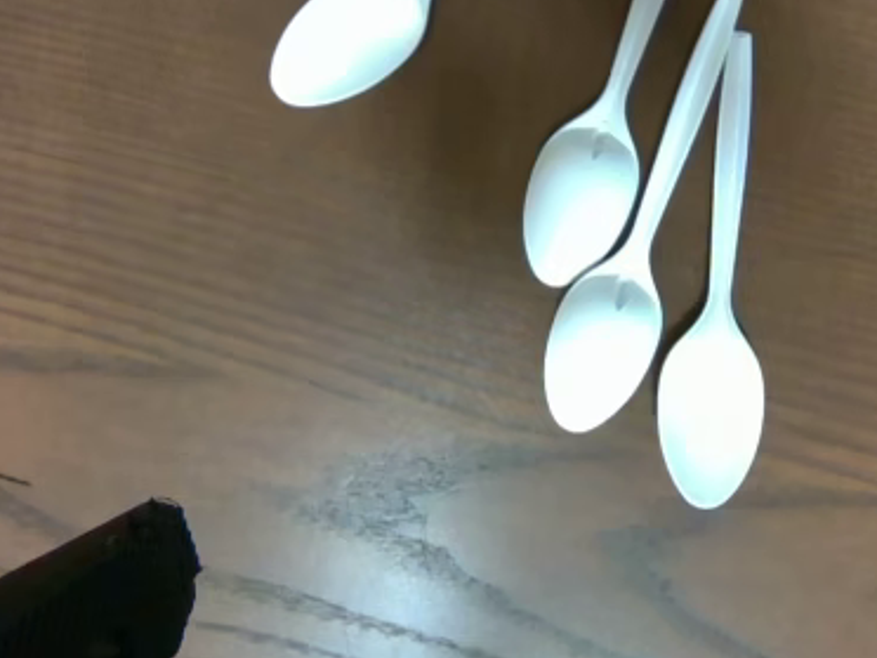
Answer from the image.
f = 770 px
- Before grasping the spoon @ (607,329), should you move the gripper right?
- yes
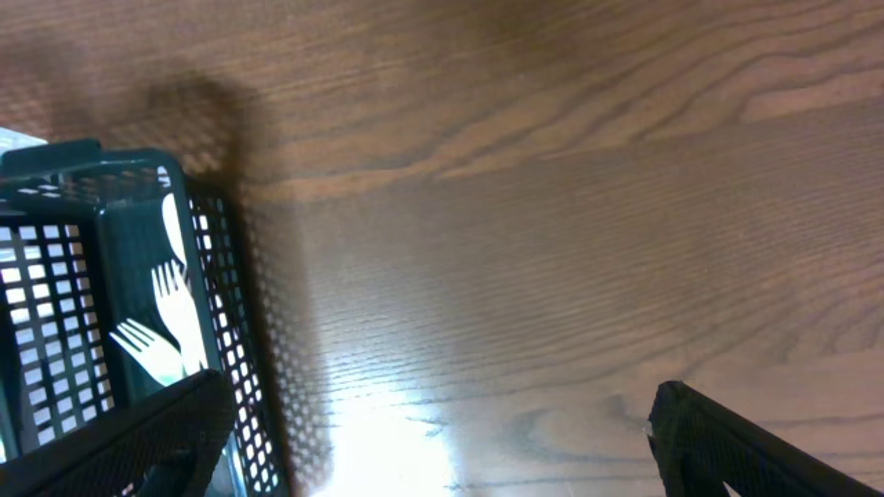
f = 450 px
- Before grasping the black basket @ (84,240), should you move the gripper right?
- no
